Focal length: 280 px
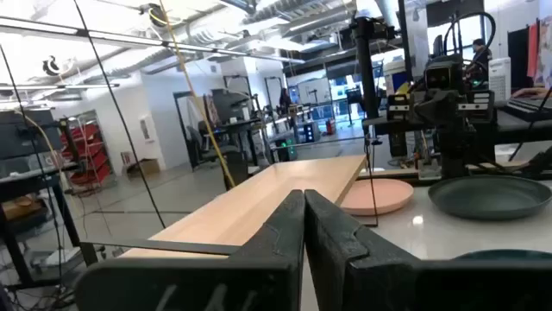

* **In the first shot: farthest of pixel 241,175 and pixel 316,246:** pixel 241,175
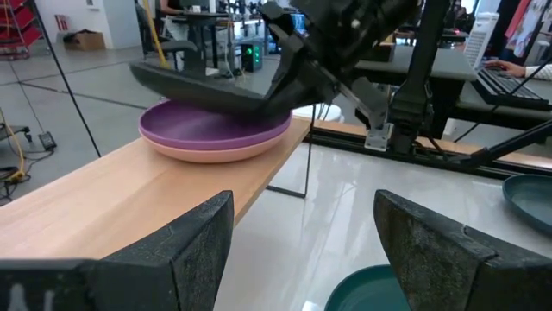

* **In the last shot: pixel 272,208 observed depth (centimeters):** 48.4
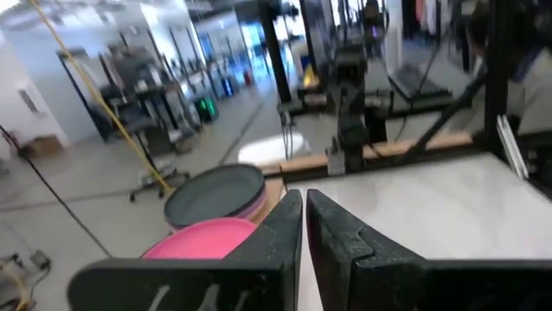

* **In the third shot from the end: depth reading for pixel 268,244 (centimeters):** 6.5
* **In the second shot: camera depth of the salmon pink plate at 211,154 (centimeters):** 29.2
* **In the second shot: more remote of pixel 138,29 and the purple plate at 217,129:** pixel 138,29
